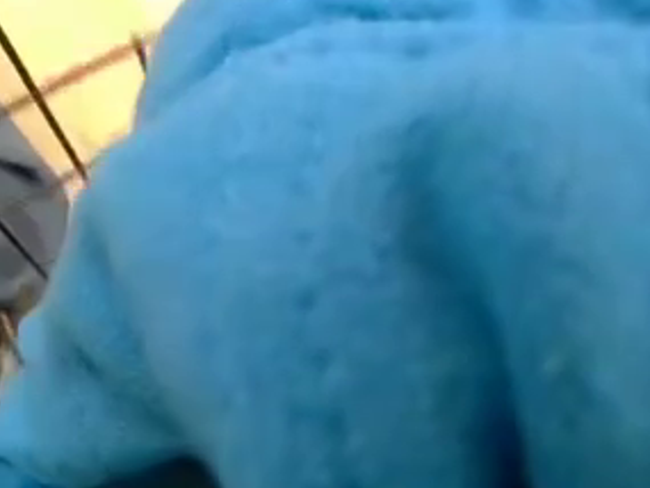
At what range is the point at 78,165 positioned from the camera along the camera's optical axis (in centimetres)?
24.2

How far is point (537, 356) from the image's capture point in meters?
0.056

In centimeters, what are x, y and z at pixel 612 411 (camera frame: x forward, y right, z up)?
(5.4, 2.0, -1.2)

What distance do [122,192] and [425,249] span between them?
0.027 m

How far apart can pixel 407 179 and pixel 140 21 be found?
0.789 ft

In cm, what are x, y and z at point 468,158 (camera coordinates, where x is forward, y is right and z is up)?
(5.8, 1.1, 0.6)

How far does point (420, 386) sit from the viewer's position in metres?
0.056

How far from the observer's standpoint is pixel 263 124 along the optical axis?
0.209ft

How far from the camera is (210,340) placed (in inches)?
2.36

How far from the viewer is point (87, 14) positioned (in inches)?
10.90

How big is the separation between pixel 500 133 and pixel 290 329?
0.022 m

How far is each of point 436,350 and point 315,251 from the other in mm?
12

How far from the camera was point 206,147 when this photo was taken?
0.064m

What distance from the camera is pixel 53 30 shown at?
0.900ft

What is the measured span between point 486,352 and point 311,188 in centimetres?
1.9

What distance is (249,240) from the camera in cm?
6.0

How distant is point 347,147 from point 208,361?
2.1 cm

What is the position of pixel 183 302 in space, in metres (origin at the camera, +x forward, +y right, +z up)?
(0.062, -0.012, -0.005)
